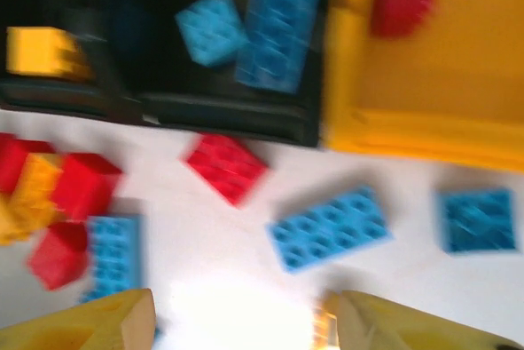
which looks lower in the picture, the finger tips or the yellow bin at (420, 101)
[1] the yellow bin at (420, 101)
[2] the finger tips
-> 2
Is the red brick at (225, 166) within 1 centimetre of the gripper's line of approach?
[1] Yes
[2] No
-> 2
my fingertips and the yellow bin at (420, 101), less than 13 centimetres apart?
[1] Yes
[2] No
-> 2
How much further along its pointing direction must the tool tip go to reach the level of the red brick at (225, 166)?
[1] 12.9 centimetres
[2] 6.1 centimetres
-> 1
